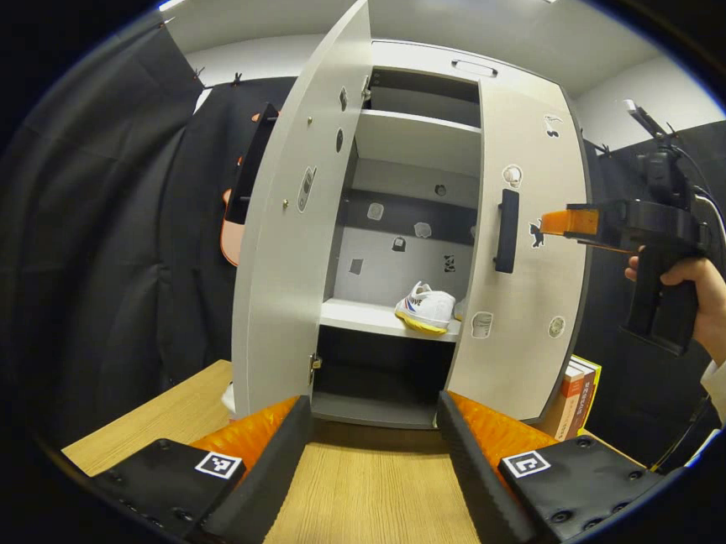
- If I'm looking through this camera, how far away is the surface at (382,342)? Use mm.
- approx. 767 mm
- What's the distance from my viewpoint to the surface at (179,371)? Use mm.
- approx. 801 mm
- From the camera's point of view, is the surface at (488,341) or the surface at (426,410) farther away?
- the surface at (426,410)
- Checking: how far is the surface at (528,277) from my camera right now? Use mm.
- approx. 391 mm
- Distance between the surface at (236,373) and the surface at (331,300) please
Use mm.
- approx. 467 mm
